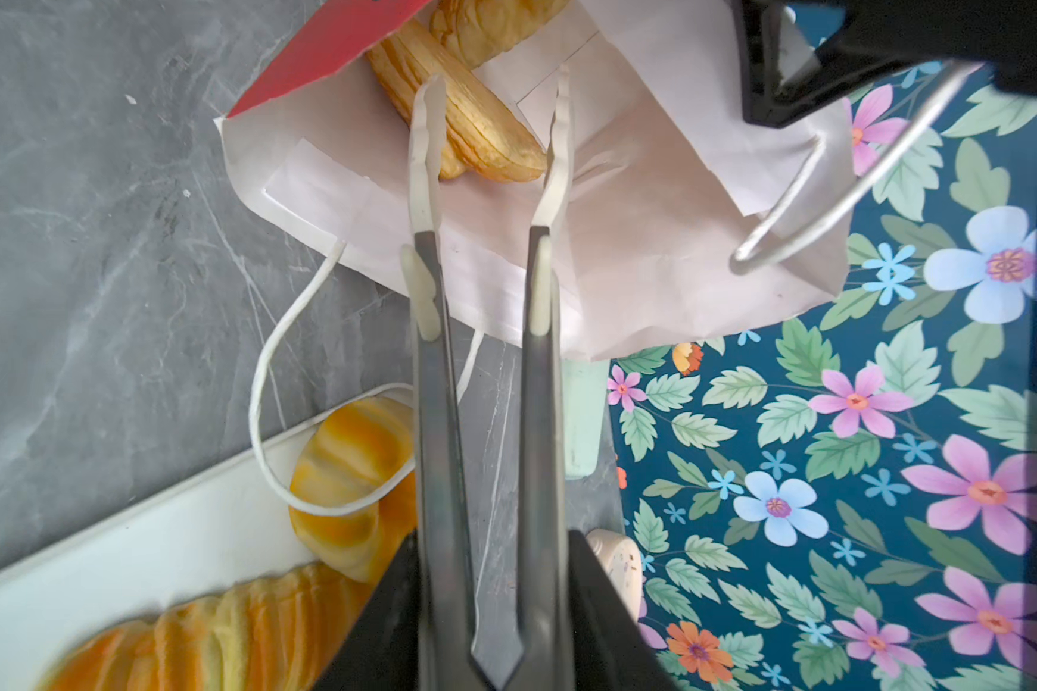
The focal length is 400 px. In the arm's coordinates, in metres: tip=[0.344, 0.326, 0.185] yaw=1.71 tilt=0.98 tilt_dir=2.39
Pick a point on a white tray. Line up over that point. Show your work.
White tray: pixel (109, 565)
Going straight down, the gripper lands at: (235, 449)
Error right in the picture: about -0.044 m
Error up in the picture: about -0.036 m
Picture right, in the arm's axes = (cos(yaw), sin(yaw)) = (cos(1.71), sin(1.71)) = (-0.139, 0.990)
Picture up, in the arm's axes = (-sin(yaw), cos(yaw)) = (-0.990, -0.139)
Move = error right * picture right + error up * picture up = -0.044 * (-0.139, 0.990) + (-0.036) * (-0.990, -0.139) = (0.042, -0.039) m
Target = tip + move = (0.344, 0.326) + (0.042, -0.039) = (0.386, 0.287) m
Length of the move = sqrt(0.042^2 + (-0.039)^2) = 0.057 m
Lined up already (within 0.02 m)? 0.057 >= 0.02, so no
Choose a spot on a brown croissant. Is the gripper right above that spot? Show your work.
Brown croissant: pixel (475, 124)
Going straight down, the gripper lands at: (235, 449)
Error right in the picture: about 0.077 m
Error up in the picture: about 0.158 m
Picture right, in the arm's axes = (cos(yaw), sin(yaw)) = (cos(1.71), sin(1.71)) = (-0.139, 0.990)
Picture up, in the arm's axes = (-sin(yaw), cos(yaw)) = (-0.990, -0.139)
Move = error right * picture right + error up * picture up = 0.077 * (-0.139, 0.990) + 0.158 * (-0.990, -0.139) = (-0.167, 0.054) m
Target = tip + move = (0.344, 0.326) + (-0.167, 0.054) = (0.177, 0.380) m
Length of the move = sqrt((-0.167)^2 + 0.054^2) = 0.176 m
Lined up (within 0.02 m)? 0.176 >= 0.02, so no
